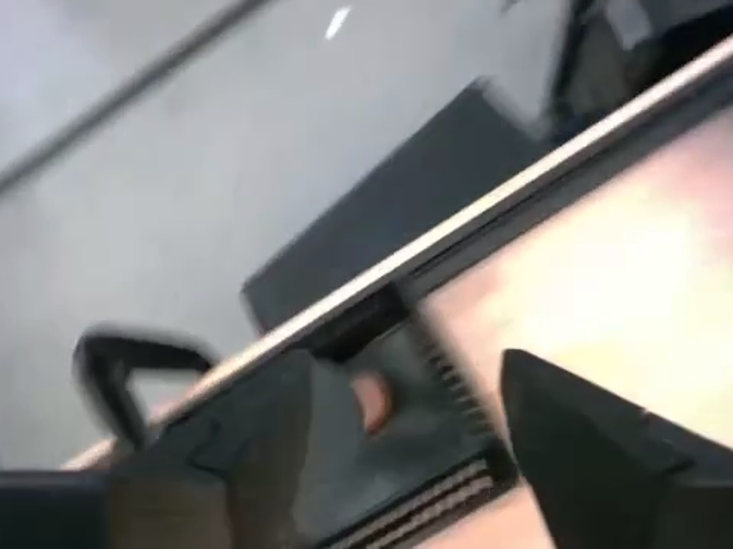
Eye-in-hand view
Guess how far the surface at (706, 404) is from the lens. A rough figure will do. roughly 25 centimetres
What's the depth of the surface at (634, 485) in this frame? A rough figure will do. roughly 6 centimetres
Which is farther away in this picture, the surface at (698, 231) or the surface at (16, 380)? the surface at (16, 380)
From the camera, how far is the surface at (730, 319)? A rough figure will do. roughly 25 centimetres
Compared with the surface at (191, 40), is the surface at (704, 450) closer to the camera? yep
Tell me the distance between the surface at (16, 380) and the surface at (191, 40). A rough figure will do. roughly 109 centimetres
